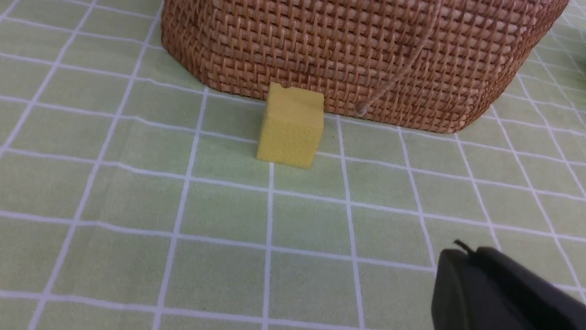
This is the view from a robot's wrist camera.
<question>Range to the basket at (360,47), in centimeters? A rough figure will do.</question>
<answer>28 cm</answer>
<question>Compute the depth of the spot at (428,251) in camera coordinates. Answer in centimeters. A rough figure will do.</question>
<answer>26 cm</answer>
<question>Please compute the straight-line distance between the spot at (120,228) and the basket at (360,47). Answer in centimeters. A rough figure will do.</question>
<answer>17 cm</answer>
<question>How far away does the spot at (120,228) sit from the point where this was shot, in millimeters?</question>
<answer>216 mm</answer>
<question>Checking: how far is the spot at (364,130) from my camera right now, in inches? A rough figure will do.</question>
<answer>13 in</answer>
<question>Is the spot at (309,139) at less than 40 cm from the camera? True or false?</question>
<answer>true</answer>
